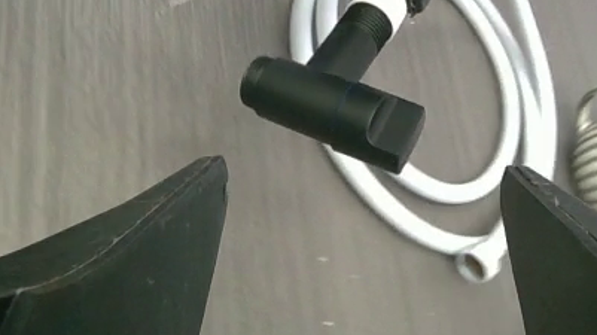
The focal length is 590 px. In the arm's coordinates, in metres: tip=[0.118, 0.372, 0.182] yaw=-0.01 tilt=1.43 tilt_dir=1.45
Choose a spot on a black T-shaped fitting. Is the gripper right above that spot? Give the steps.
Black T-shaped fitting: pixel (332, 109)
Spot straight below the gripper: (138, 289)
Offset right in the image ≈ 0.010 m
Offset up in the image ≈ 0.036 m
Image right, in the arm's axes = (cos(yaw), sin(yaw)) = (cos(-0.01), sin(-0.01)) = (1.000, -0.010)
Image up, in the arm's axes = (-sin(yaw), cos(yaw)) = (0.010, 1.000)
Move = offset right · image right + offset up · image up = 0.010 · (1.000, -0.010) + 0.036 · (0.010, 1.000) = (0.010, 0.036) m
New position = tip + move = (0.118, 0.372) + (0.010, 0.036) = (0.128, 0.408) m
Distance to move = √(0.010² + 0.036²) = 0.037 m
Lined up (within 0.02 m)? 0.037 ≥ 0.02, so no
